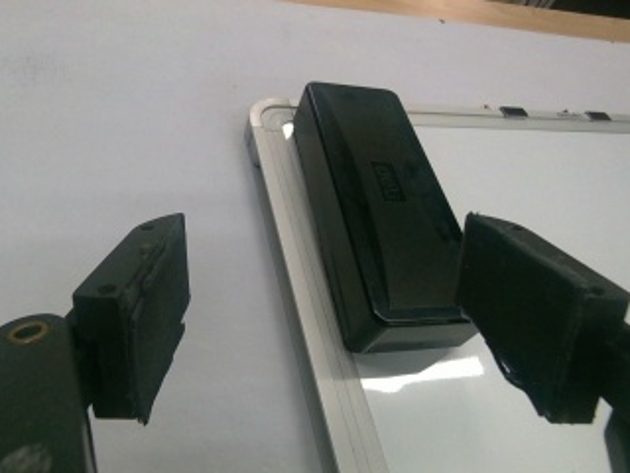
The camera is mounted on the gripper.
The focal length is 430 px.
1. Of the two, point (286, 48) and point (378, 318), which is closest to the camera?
Point (378, 318)
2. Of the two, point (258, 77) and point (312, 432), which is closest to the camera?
Point (312, 432)
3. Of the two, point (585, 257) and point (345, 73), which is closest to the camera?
Point (585, 257)
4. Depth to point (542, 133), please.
Around 0.288 m
